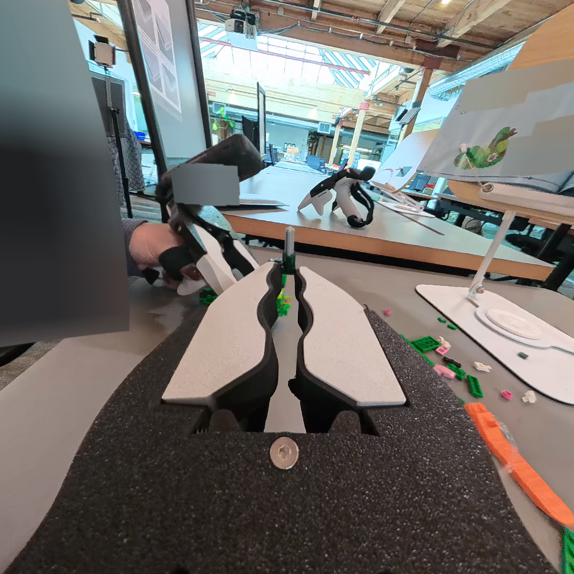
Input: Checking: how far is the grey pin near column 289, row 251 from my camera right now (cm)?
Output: 12.4 cm.
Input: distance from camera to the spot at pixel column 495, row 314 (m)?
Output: 0.338 m.
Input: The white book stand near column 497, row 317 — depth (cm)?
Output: 33.3 cm.
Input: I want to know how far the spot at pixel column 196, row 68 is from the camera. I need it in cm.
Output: 44.0 cm.
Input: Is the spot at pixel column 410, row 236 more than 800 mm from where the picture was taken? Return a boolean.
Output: False
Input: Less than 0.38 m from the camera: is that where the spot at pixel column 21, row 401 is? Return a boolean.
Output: True
